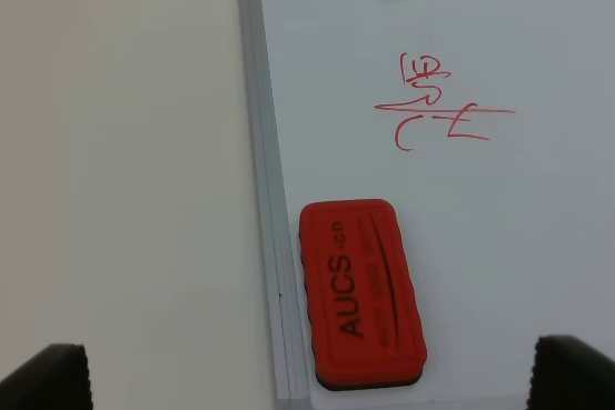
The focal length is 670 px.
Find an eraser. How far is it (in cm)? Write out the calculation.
Position in the image: (359, 296)
Endpoints: (307, 300), (413, 287)
Apparent size = sqrt((413 - 307)^2 + (300 - 287)^2) = 107 px
Physical size: about 5.9 cm
Distance = focal length * physical size / apparent size = 670 * 5.9 / 107 = 36.9 cm
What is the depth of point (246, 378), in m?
0.362
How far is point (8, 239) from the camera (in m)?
0.414
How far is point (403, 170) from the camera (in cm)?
45.2
